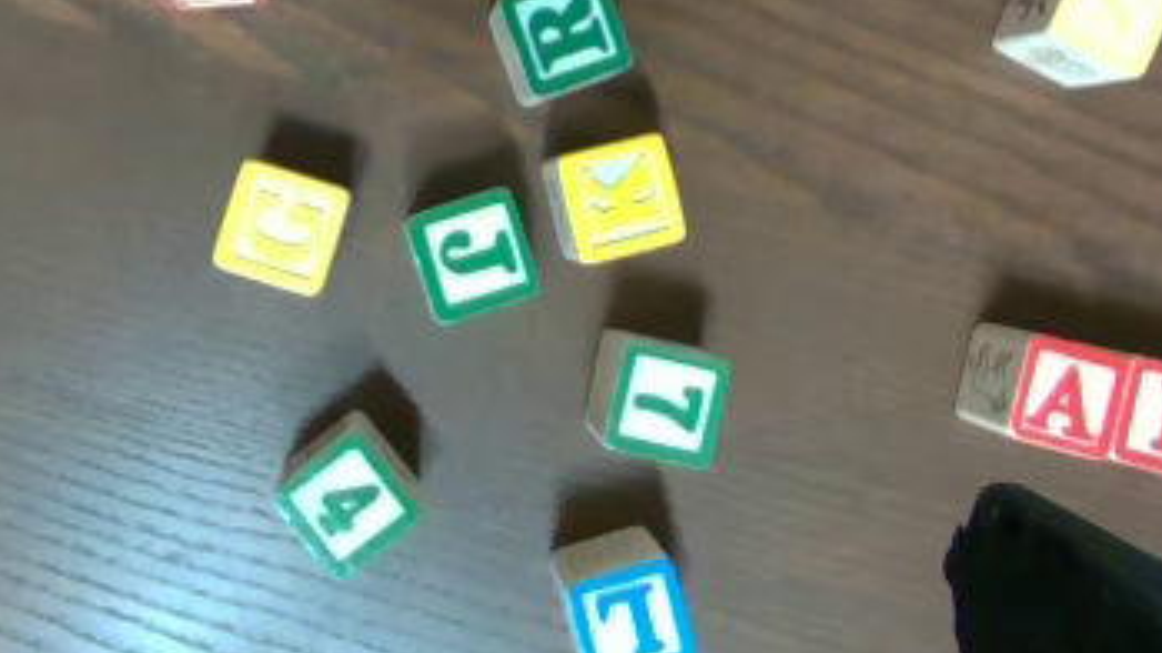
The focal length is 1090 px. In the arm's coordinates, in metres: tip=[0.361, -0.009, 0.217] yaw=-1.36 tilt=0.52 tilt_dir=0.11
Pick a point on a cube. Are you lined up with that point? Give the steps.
Cube: pixel (1087, 18)
Spot straight below the gripper: (374, 325)
Gap right in the picture ≈ 0.196 m
Gap up in the picture ≈ 0.089 m
Picture right, in the arm's axes = (cos(yaw), sin(yaw)) = (cos(-1.36), sin(-1.36)) = (0.209, -0.978)
Picture up, in the arm's axes = (-sin(yaw), cos(yaw)) = (0.978, 0.209)
Move = gap right * picture right + gap up * picture up = 0.196 * (0.209, -0.978) + 0.089 * (0.978, 0.209) = (0.128, -0.173) m
Target = tip + move = (0.361, -0.009) + (0.128, -0.173) = (0.489, -0.182) m
Distance to move = sqrt(0.128^2 + (-0.173)^2) = 0.215 m
Lined up (within 0.02 m)? 0.215 >= 0.02, so no
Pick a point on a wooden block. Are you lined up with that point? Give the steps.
Wooden block: pixel (620, 584)
Spot straight below the gripper: (374, 325)
Gap right in the picture ≈ 0.067 m
Gap up in the picture ≈ -0.066 m
Picture right, in the arm's axes = (cos(yaw), sin(yaw)) = (cos(-1.36), sin(-1.36)) = (0.209, -0.978)
Picture up, in the arm's axes = (-sin(yaw), cos(yaw)) = (0.978, 0.209)
Move = gap right * picture right + gap up * picture up = 0.067 * (0.209, -0.978) + (-0.066) * (0.978, 0.209) = (-0.051, -0.079) m
Target = tip + move = (0.361, -0.009) + (-0.051, -0.079) = (0.310, -0.088) m
Distance to move = sqrt((-0.051)^2 + (-0.079)^2) = 0.094 m
Lined up (within 0.02 m)? 0.094 >= 0.02, so no
